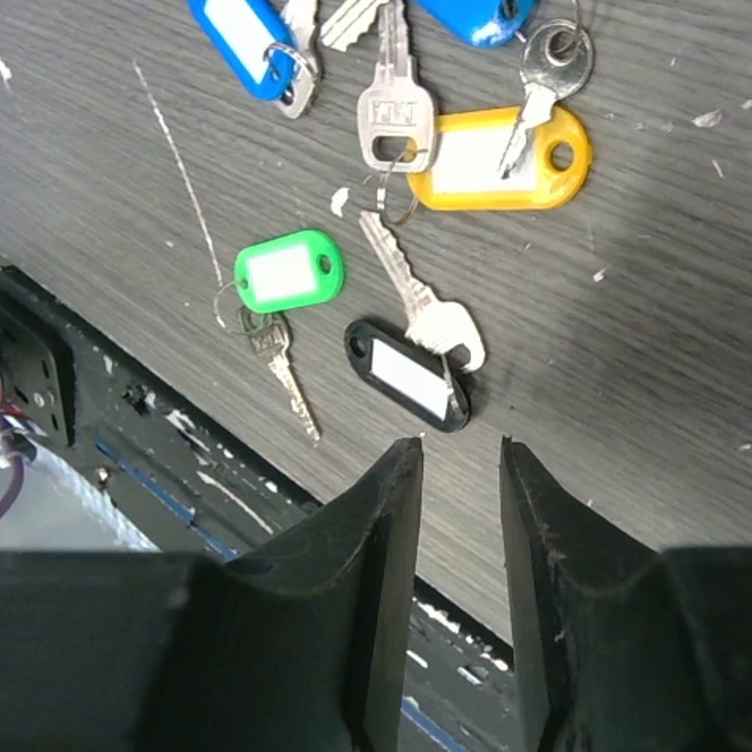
Question: In a horizontally flipped copy of this photo, which side would the yellow tag near column 462, row 182 be on compared with the bare metal key near column 267, row 337, right or left?
Answer: left

Question: Which direction word would guide someone correctly about where the yellow tag near column 462, row 182 is relative to the bare metal key near column 267, row 337, right or left?
Answer: right

Question: With two side-by-side cameras at this spot, which would have the smaller pixel offset between views: the bare metal key near column 267, row 337 or the yellow tag near column 462, row 182?
Answer: the bare metal key

